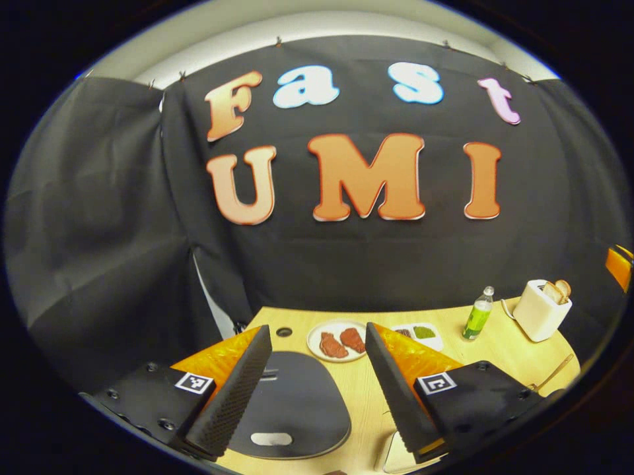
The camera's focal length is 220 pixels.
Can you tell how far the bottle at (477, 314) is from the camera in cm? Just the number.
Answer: 41.7
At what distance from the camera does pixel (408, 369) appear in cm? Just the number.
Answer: 7.8
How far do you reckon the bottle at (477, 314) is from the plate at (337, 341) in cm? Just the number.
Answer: 43.2
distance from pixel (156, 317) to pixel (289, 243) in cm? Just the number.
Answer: 70.4
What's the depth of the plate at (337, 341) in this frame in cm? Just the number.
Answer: 57.7
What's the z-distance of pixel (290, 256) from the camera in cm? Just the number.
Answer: 76.4
